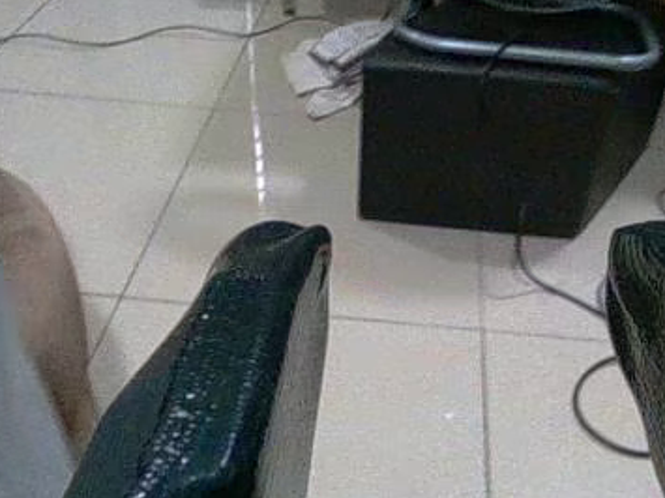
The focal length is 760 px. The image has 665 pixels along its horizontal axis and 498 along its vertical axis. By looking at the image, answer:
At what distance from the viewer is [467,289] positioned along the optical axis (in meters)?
1.14

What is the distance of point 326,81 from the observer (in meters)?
1.52

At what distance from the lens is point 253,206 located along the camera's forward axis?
1.28m

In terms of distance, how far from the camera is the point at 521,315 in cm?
110.6

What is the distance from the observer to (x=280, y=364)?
6.9cm

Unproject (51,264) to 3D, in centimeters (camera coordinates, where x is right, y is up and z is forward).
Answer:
(-26.5, -1.3, 76.1)

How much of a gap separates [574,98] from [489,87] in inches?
4.67

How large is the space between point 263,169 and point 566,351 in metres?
0.60

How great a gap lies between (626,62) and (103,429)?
3.525ft

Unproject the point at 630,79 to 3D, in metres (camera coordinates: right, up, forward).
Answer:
(0.420, 0.238, 1.029)

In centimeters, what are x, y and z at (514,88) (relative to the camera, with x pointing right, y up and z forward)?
(25.4, 22.3, 103.9)

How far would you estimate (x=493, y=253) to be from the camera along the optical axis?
119.6 cm

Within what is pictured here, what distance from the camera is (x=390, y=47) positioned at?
1082mm

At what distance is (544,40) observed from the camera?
1051 millimetres

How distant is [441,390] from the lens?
1.02 meters
